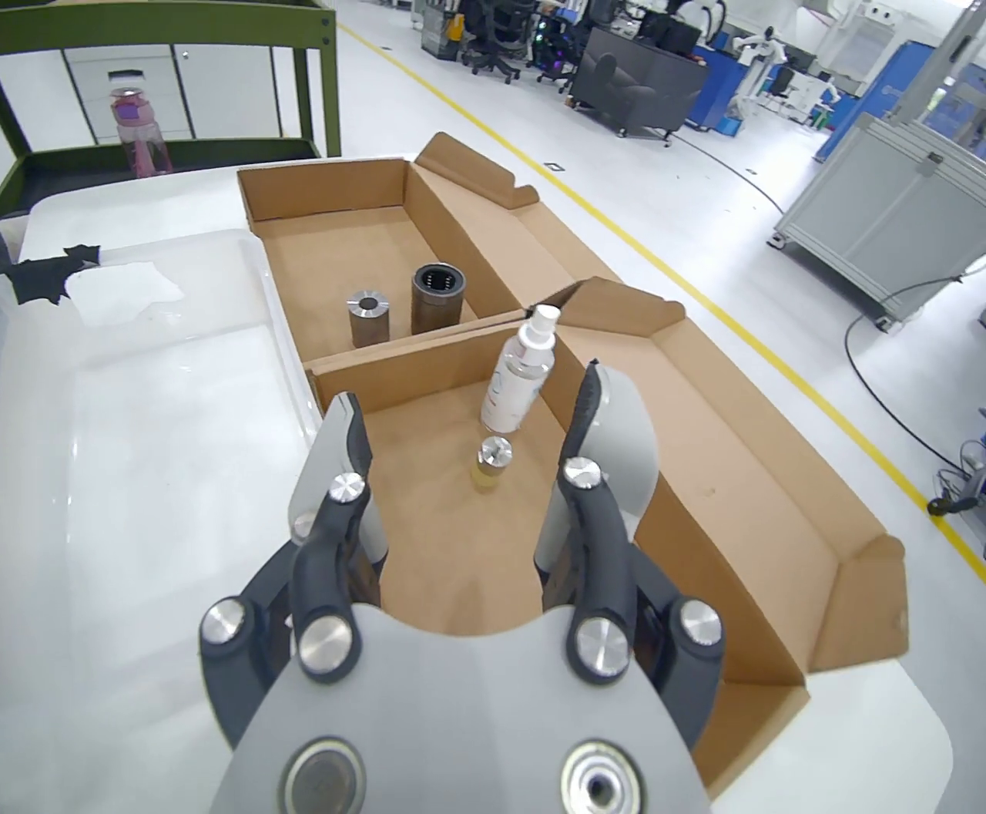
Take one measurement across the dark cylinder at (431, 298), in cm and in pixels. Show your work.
Actual size ≈ 4.8 cm
Endpoints: (411, 298), (462, 298)
Size in pixels = 462 - 411 = 51 px
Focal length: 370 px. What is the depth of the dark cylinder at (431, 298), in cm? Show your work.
Distance = focal length * actual size / size in pixels = 370 * 4.8 / 51 = 34.8 cm
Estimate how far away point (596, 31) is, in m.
2.846
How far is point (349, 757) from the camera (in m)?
0.045
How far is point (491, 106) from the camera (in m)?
2.920
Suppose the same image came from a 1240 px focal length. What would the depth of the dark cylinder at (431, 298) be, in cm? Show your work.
Distance = focal length * actual size / size in pixels = 1240 * 4.8 / 51 = 116.7 cm
